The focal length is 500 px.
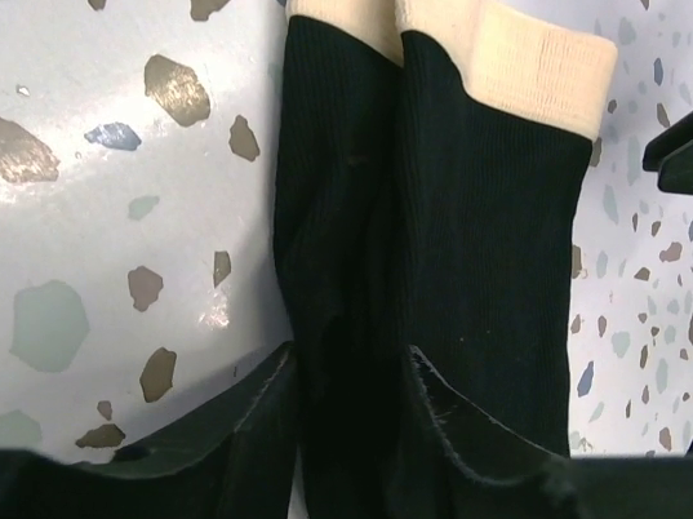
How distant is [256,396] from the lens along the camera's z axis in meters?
0.101

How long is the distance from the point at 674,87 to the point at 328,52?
26.1 centimetres

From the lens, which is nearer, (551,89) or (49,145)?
(49,145)

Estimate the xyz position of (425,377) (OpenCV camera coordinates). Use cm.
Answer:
(1.8, 2.7, 11.2)

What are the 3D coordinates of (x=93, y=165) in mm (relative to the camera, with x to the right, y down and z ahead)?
(-61, -22, 125)

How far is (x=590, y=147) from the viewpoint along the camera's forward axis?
0.648 feet

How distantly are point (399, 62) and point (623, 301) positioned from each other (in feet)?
0.628

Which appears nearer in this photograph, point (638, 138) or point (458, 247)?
point (458, 247)

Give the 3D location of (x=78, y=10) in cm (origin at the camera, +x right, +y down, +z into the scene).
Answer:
(-6.3, -5.8, 12.3)

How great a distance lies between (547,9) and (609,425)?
211mm

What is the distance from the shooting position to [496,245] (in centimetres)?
18.7

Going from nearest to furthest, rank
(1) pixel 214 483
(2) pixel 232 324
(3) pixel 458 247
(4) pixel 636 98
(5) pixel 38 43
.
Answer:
(1) pixel 214 483, (5) pixel 38 43, (2) pixel 232 324, (3) pixel 458 247, (4) pixel 636 98

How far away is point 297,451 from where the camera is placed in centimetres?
15.2

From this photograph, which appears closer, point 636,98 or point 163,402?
point 163,402

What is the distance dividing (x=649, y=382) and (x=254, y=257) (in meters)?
0.256

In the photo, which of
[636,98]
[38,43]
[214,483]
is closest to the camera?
[214,483]

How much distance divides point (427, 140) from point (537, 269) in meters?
0.079

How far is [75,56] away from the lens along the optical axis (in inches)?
4.83

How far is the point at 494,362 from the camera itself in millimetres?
186

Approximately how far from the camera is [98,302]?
125 mm

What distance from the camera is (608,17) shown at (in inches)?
10.02

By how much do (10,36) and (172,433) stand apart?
9.5 cm

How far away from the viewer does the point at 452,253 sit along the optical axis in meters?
0.174
